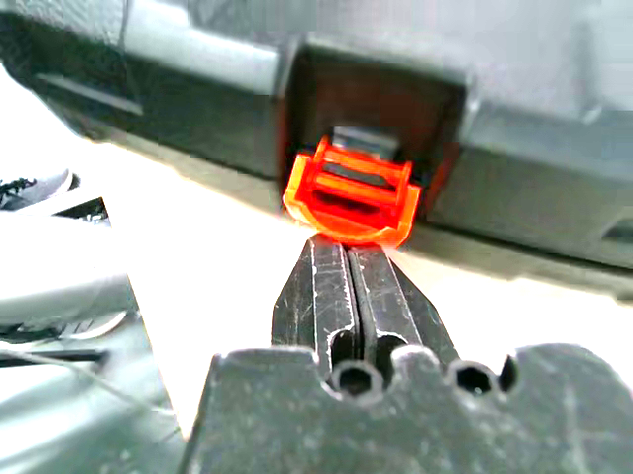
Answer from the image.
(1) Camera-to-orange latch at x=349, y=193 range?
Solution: Approximately 4 in.
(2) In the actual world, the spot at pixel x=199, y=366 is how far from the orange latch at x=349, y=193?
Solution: Approximately 3 in.
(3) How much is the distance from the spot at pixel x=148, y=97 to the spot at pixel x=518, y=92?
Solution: Approximately 3 in.
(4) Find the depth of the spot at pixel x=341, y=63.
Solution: Approximately 3 in.
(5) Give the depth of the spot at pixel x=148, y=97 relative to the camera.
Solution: Approximately 4 in.
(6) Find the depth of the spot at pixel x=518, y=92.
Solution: Approximately 3 in.
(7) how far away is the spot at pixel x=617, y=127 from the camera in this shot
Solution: Approximately 3 in.
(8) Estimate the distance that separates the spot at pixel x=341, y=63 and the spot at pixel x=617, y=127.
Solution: Approximately 2 in.
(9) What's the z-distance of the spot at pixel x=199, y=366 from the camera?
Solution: Approximately 5 in.
